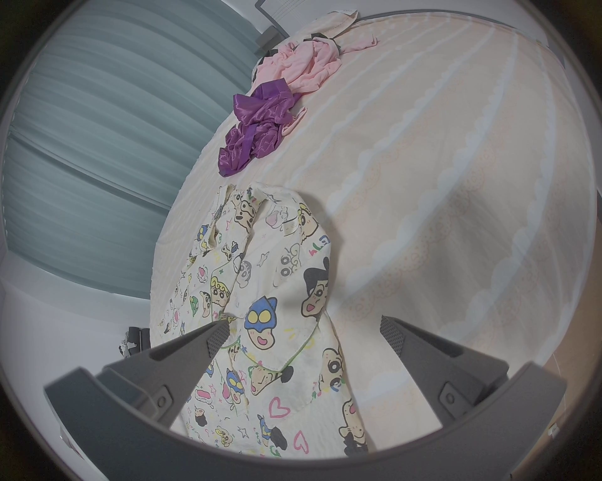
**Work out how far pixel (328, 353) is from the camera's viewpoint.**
I'd estimate 11.5 cm.

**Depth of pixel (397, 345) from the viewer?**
6.8 cm.

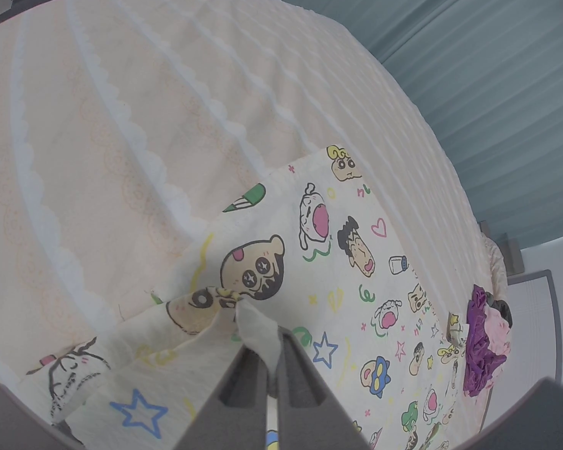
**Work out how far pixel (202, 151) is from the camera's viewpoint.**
I'd estimate 13.9 cm.

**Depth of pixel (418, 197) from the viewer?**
35.1 cm.

